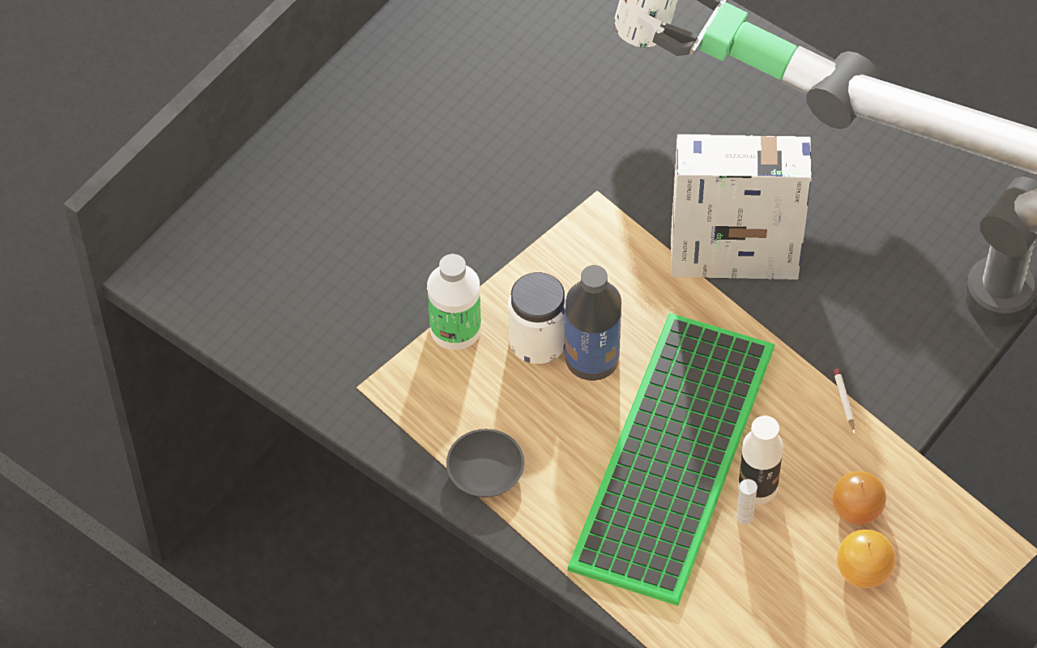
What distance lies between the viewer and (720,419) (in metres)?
3.248

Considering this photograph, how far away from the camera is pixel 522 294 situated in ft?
10.616

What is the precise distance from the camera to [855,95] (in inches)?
129.13

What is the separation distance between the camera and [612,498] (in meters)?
3.189

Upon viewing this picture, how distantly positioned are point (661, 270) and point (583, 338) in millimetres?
199

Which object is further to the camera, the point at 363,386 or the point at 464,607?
the point at 464,607

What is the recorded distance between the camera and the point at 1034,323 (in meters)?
4.146

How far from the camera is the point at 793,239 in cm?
329.6

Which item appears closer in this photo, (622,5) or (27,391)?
(622,5)

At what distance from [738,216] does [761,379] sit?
0.625 ft

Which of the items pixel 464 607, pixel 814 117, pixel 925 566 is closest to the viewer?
pixel 925 566

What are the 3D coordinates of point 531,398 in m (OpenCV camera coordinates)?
(0.015, 0.086, 3.282)

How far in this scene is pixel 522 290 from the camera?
3.239m

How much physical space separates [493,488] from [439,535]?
30.14 inches

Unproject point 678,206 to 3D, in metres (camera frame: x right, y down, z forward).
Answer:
(0.184, -0.134, 3.248)

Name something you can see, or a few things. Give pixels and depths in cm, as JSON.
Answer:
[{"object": "keyboard", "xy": [672, 459], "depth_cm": 321.6}, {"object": "cylinder", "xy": [746, 501], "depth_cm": 314.5}]

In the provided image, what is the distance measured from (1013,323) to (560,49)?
673 mm

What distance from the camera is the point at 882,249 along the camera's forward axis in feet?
11.127
